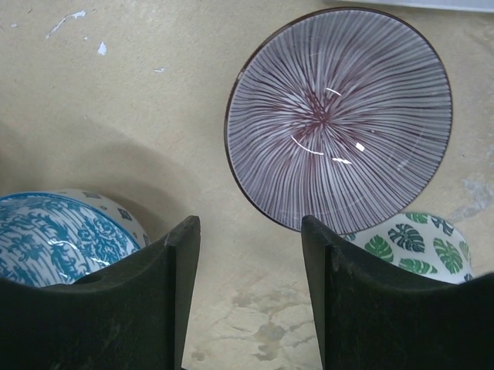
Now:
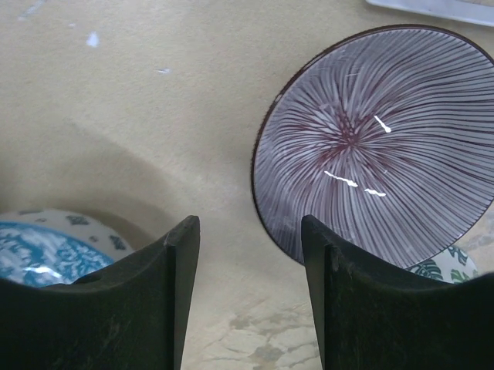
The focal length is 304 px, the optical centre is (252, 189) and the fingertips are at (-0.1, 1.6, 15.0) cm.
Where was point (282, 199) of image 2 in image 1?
[264, 171]
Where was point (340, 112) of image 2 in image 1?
[309, 93]
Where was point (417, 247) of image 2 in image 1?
[383, 205]
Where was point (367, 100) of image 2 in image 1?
[332, 81]
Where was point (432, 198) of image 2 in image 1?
[397, 163]
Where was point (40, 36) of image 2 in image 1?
[62, 49]
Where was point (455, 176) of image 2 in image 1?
[414, 141]
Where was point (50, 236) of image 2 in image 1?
[72, 217]
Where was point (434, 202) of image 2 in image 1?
[398, 166]
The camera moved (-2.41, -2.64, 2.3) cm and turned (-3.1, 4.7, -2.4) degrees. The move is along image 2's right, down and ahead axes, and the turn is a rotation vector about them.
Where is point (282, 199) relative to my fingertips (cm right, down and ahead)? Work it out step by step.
Match in image 1: (264, 171)
Lens distortion: small
With the camera's turn undone = (264, 171) rotated by (3.1, -4.7, 2.4) degrees = (240, 154)
Disparity in y = 154 - 199 = -45 px
Pixels from centre = 154 - 189 = -35 px
Depth = (focal length × move down - pixels from centre × move ahead) / disparity = (304 × (-2.64) - (-35) × 2.3) / (-45) = (-802.56 - (-80.5)) / (-45) = -722.06 / (-45) = 16.0 cm
Right of the camera = (x - centre x) × depth / focal length = (282 - 252) × 16.0 / 304 = 1.6 cm
Down from the camera = (y - centre y) × depth / focal length = (199 - 189) × 16.0 / 304 = 0.5 cm
Offset = (right, down, depth) - fingertips = (1.6, 0.5, 16.0) - (-0.1, 1.6, 15.0) = (1.7, -1.1, 1.0) cm
Between the fingers? maybe
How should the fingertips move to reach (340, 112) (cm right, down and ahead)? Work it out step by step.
Match in image 1: (309, 93)
Lens distortion: small
With the camera's turn undone = (309, 93) rotated by (3.1, -4.7, 2.4) degrees = (289, 78)
Disparity in x = 289 - 340 = -51 px
Pixels from centre = 289 - 252 = 37 px
Depth = (focal length × move right - pixels from centre × move ahead) / disparity = (304 × (-2.41) - 37 × 2.3) / (-51) = (-732.64 - 85.1) / (-51) = -817.74 / (-51) = 16.0 cm
Right of the camera = (x - centre x) × depth / focal length = (340 - 252) × 16.0 / 304 = 4.6 cm
Down from the camera = (y - centre y) × depth / focal length = (112 - 189) × 16.0 / 304 = -4.1 cm
Offset = (right, down, depth) - fingertips = (4.6, -4.1, 16.0) - (-0.1, 1.6, 15.0) = (4.7, -5.7, 1.0) cm
Between the fingers? no
